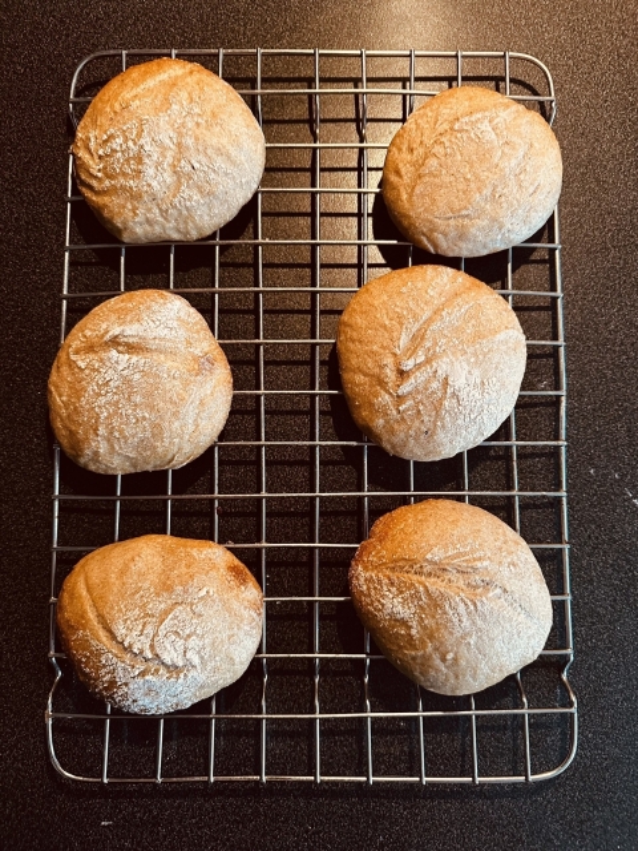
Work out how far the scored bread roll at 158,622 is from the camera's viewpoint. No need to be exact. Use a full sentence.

The camera's distance to the scored bread roll at 158,622 comes out to 44 centimeters.

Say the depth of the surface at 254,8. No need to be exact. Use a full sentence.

The range from the camera to the surface at 254,8 is 52 centimeters.

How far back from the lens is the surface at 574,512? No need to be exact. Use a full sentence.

Along the camera's viewing axis, the surface at 574,512 is 50 centimeters out.

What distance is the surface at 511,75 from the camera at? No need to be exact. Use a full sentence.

Measured from the camera, the surface at 511,75 is 52 centimeters away.

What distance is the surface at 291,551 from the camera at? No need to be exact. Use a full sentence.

The camera's distance to the surface at 291,551 comes out to 50 centimeters.

